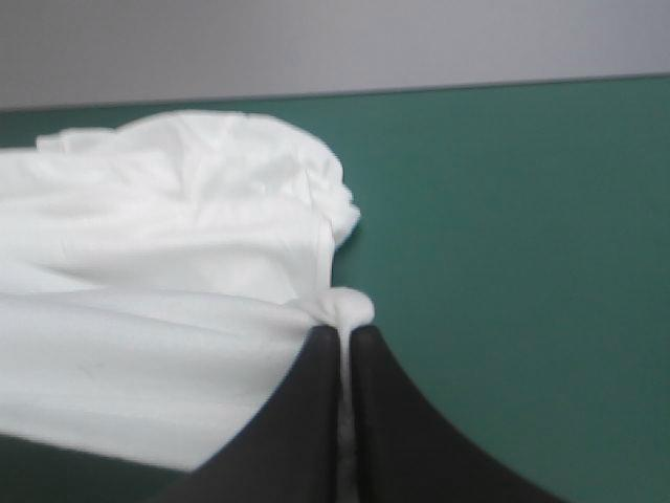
The estimated distance from the surface at 280,49 to the surface at 445,484 is 0.436 metres.
The depth of the surface at 280,49 is 0.452 metres.
The real-world distance between the surface at 302,394 and the surface at 331,396 is approximately 0.005 metres.
In camera coordinates, the surface at 445,484 has a depth of 0.062 metres.
From the lens, the surface at 331,396 is about 0.089 metres away.
